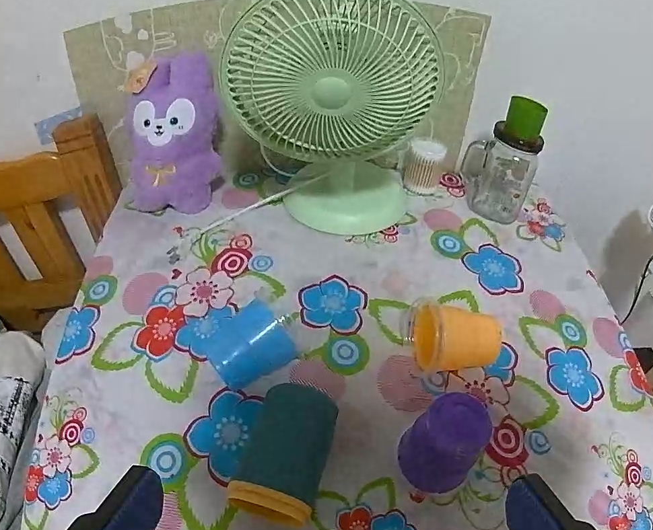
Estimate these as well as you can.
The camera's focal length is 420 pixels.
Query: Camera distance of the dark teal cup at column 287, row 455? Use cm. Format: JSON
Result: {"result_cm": 28.1}
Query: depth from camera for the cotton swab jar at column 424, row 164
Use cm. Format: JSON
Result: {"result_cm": 58.3}
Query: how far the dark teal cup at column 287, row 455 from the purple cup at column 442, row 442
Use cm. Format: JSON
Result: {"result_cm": 11.6}
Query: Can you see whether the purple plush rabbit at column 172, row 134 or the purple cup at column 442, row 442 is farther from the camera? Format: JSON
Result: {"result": "purple plush rabbit"}
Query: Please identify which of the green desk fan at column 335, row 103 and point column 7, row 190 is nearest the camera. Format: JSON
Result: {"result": "green desk fan at column 335, row 103"}
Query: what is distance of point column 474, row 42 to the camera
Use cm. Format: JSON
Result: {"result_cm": 52.4}
